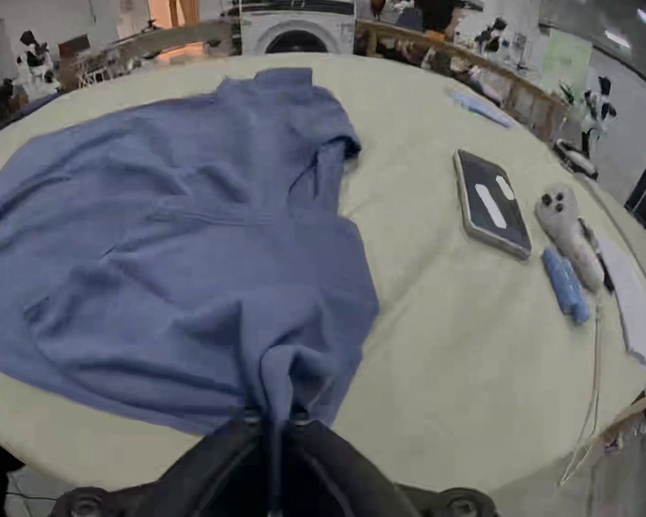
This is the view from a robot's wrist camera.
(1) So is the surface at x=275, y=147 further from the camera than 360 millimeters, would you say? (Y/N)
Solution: N
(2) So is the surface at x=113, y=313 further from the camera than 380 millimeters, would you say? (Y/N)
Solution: N
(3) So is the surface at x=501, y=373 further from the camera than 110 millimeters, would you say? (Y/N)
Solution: Y
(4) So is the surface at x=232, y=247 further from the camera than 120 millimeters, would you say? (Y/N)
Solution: Y
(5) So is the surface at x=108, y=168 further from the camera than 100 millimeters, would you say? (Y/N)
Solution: Y
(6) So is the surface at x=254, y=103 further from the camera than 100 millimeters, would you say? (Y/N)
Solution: Y
